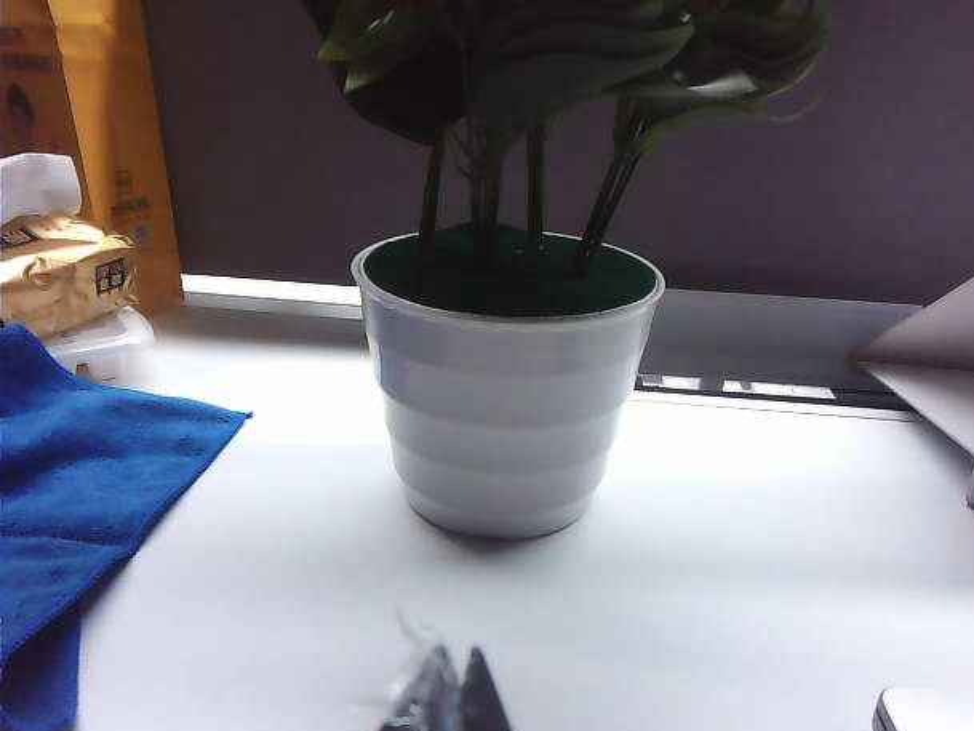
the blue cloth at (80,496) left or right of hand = left
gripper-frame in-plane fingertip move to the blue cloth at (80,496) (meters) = left by 0.228, down by 0.159
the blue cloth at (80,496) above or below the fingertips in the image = above
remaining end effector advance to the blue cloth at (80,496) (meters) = 0.243
